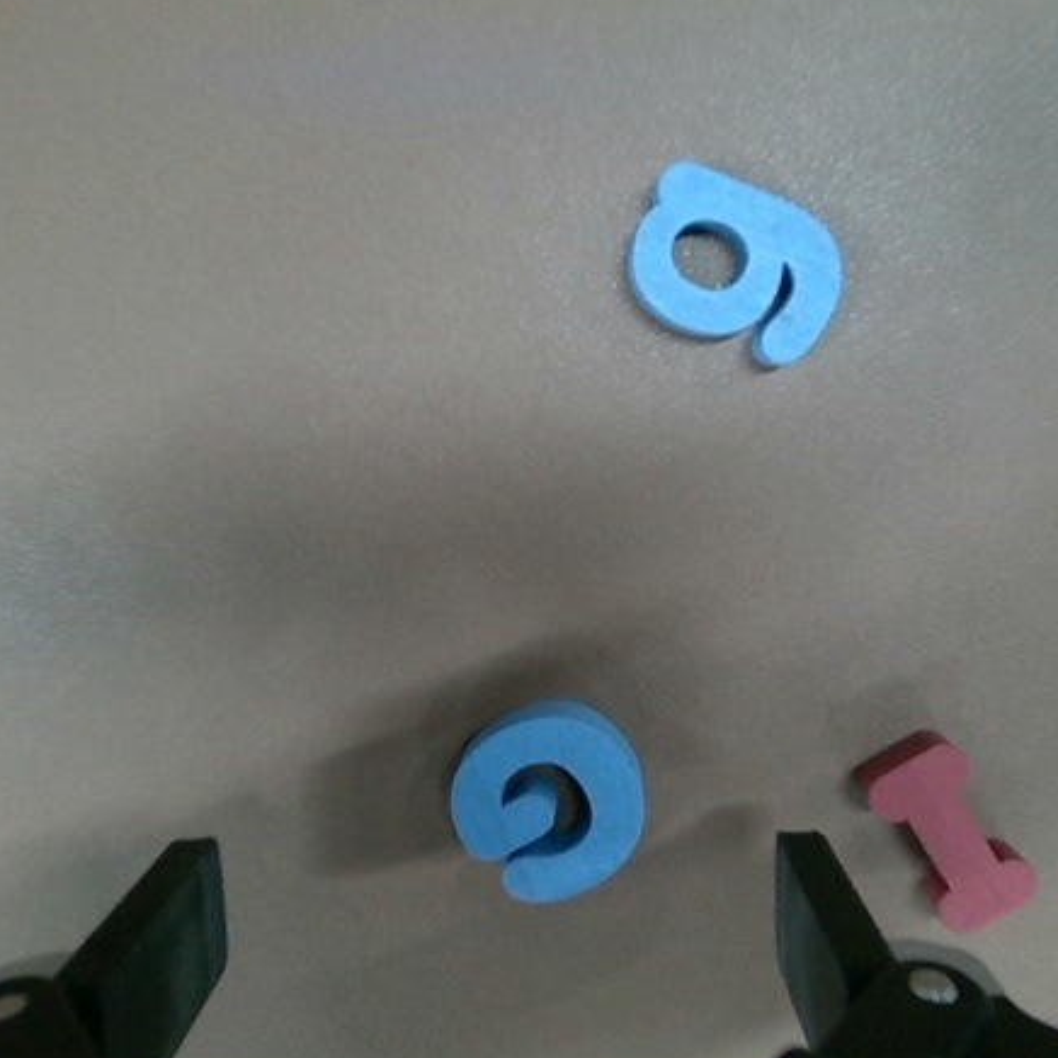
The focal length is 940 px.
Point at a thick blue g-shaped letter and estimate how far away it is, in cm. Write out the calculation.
Location: (787, 287)
Opposite edges: (639, 226), (833, 309)
Size in pixels = √((833 − 639)² + (309 − 226)²) = 211 px
True size ≈ 3.3 cm
Distance from the camera = focal length × true size / size in pixels = 940 × 3.3 / 211 = 14.7 cm
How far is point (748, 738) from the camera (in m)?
0.160
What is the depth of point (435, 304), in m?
0.154
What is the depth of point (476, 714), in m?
0.162
